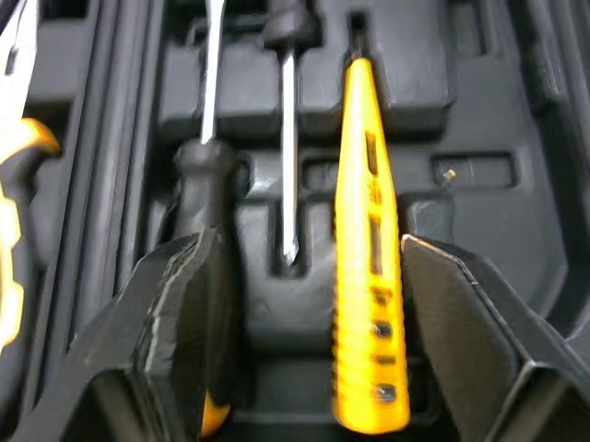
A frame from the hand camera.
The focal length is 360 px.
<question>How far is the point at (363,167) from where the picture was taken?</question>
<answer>0.10 m</answer>
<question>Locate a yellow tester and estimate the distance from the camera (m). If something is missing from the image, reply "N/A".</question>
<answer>(368,277), 0.09 m</answer>
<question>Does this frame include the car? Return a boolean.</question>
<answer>false</answer>
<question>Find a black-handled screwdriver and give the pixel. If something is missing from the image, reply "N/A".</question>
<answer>(204,180)</answer>
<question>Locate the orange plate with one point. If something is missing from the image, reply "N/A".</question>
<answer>N/A</answer>
